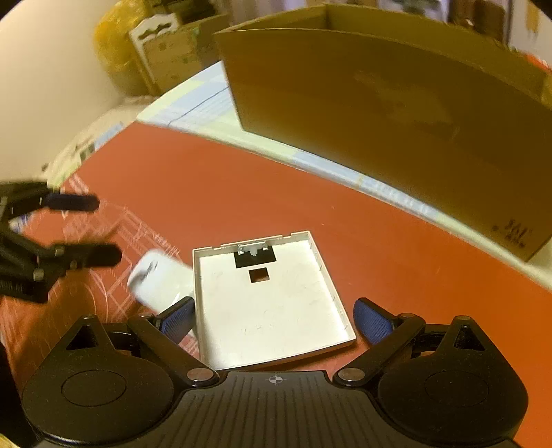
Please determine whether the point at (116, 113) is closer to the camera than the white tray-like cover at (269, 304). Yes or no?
No.
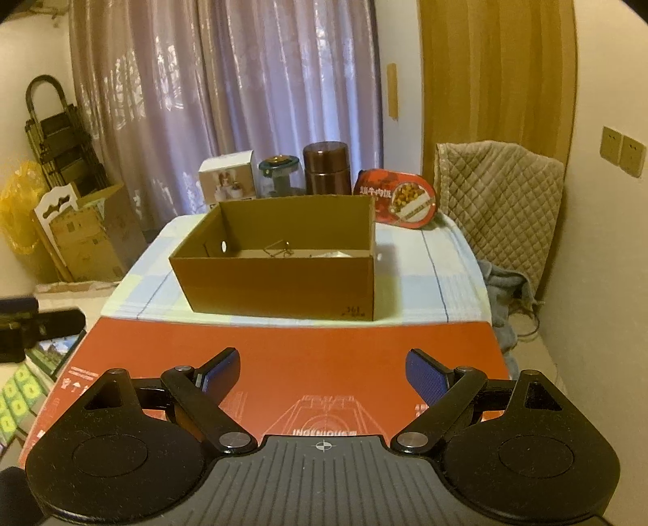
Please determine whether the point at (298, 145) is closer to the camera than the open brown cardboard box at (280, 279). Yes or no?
No.
